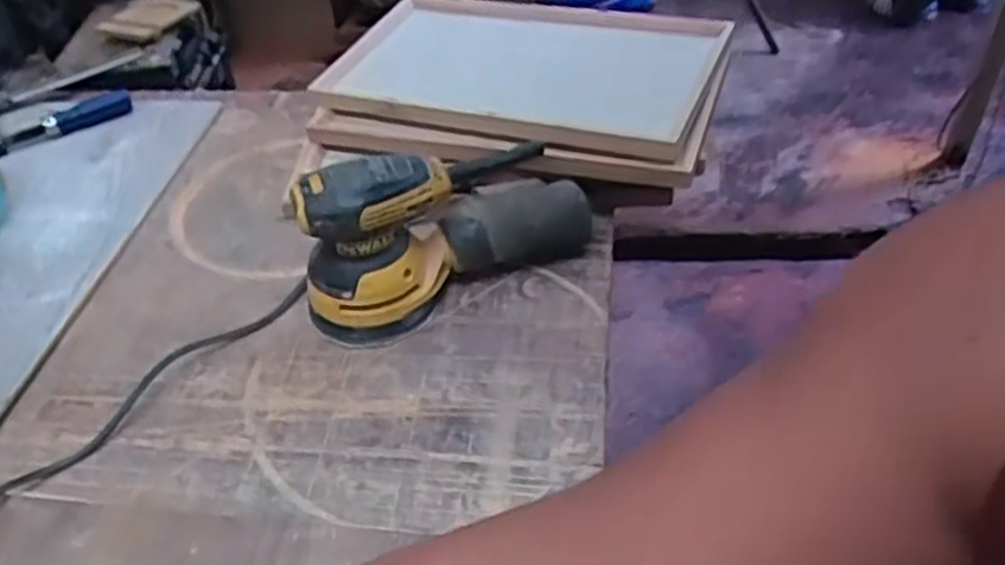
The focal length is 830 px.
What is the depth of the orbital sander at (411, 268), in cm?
73.2
